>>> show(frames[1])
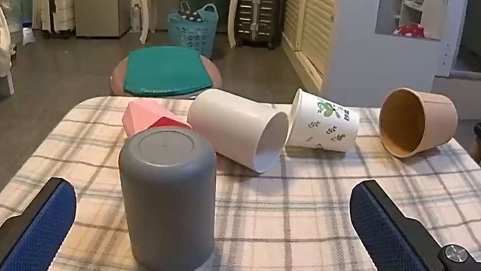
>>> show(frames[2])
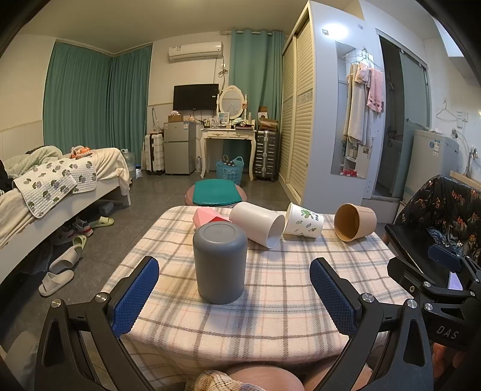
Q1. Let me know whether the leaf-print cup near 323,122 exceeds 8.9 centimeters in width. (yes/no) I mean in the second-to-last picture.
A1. No

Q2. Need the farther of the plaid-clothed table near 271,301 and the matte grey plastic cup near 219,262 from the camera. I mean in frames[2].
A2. The plaid-clothed table

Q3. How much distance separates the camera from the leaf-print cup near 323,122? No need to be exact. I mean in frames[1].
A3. Roughly 38 centimeters

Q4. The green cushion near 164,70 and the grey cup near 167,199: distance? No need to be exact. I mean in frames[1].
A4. Roughly 58 centimeters

